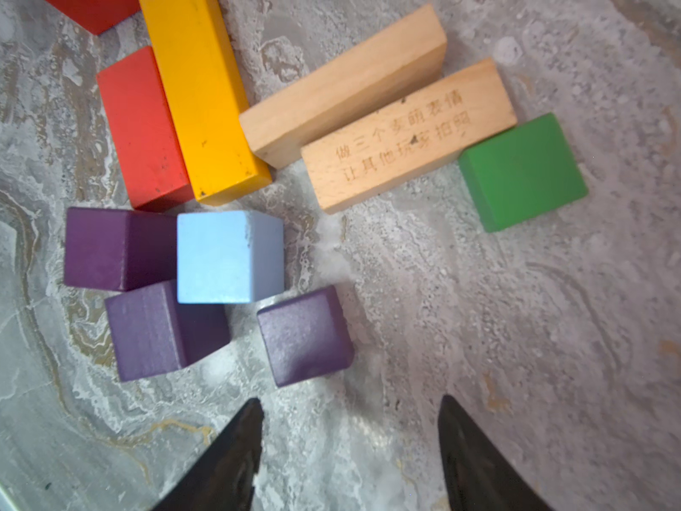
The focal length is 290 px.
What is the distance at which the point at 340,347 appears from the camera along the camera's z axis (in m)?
0.11

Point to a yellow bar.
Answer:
(203, 97)

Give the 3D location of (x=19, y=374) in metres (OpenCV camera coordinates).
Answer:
(-0.171, 0.059, 0.157)

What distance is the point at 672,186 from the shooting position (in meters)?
0.10

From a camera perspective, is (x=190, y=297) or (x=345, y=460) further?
(x=345, y=460)

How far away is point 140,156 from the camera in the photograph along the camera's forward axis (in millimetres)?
125

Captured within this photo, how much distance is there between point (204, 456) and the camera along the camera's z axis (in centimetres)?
7.2

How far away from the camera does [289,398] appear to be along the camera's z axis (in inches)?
5.08

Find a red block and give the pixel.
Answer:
(139, 128)

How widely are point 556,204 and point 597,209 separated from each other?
0.03 m

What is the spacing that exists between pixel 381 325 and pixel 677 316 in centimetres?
10.6

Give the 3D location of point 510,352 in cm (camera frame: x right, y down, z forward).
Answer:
(6.6, 3.5, 11.2)

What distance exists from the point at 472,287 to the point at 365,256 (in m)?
0.04

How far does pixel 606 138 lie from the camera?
10.5 centimetres

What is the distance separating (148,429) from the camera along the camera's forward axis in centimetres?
14.2

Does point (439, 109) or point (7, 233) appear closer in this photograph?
point (439, 109)

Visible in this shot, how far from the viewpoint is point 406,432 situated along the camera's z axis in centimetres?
12.0

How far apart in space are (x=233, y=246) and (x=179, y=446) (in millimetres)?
103

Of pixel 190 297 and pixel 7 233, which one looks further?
pixel 7 233

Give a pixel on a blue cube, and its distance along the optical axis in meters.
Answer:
(229, 257), 0.101 meters
